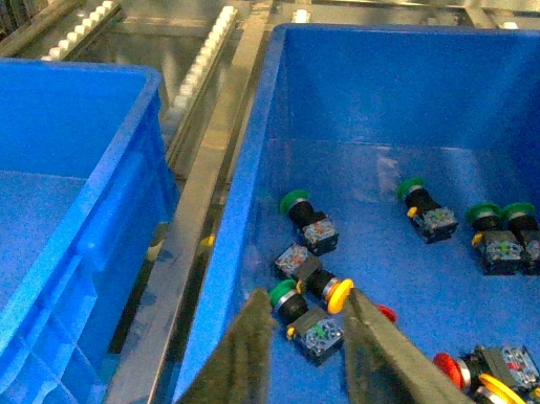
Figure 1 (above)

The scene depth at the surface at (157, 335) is 33.6 cm.
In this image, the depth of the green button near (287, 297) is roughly 38.5 cm.
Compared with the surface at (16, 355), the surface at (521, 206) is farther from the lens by 24.0 cm.
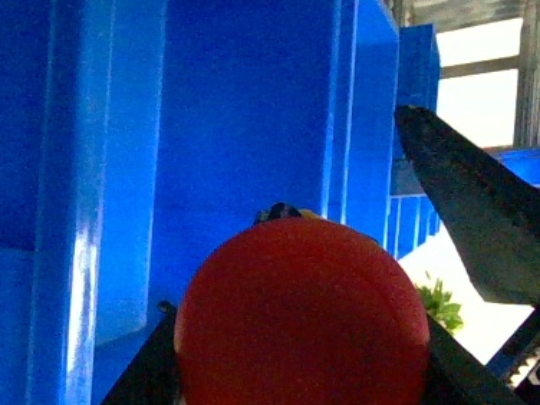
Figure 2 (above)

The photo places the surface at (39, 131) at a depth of 19.1 cm.
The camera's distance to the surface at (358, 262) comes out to 8.3 cm.
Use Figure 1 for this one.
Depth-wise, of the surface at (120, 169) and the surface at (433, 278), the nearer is the surface at (120, 169).
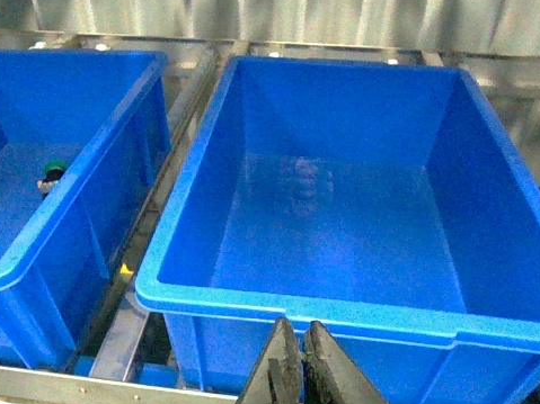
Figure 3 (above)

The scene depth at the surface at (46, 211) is 38.9 cm.
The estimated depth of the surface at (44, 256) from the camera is 38.6 cm.
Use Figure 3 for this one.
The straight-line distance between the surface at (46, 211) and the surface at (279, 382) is 37.3 cm.
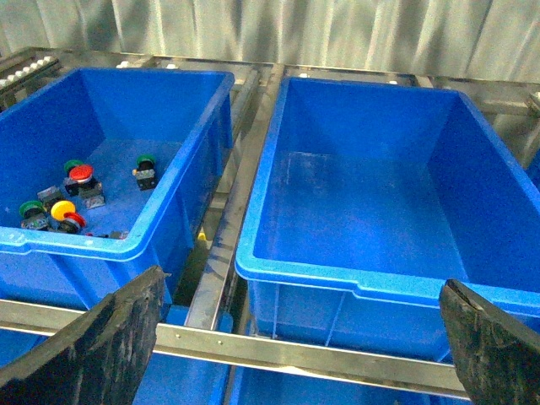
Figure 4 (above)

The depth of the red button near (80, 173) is 63.1 cm.
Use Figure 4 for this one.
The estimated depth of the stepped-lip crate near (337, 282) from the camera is 31.3 cm.
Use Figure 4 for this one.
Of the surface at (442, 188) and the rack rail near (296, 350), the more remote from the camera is the surface at (442, 188).
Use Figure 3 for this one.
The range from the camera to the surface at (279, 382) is 7.3 cm.
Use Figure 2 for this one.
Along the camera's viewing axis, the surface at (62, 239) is 18.6 cm out.
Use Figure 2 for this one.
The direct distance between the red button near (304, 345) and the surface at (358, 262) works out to 1.4 cm.
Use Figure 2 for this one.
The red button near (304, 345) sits 7.9 cm from the camera.
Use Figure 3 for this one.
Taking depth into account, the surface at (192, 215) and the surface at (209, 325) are 13.7 cm apart.
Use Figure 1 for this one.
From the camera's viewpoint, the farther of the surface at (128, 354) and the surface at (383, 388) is the surface at (128, 354).
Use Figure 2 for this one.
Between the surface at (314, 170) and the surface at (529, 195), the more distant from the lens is the surface at (314, 170).
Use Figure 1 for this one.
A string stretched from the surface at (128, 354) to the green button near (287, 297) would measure 14.5 cm.
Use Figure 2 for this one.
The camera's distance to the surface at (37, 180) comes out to 19.0 cm.
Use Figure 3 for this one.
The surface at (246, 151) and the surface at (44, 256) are 47.1 cm apart.
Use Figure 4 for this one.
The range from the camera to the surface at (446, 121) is 68.6 cm.
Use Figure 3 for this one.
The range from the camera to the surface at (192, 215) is 45.6 cm.
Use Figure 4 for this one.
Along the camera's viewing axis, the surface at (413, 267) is 53.3 cm out.
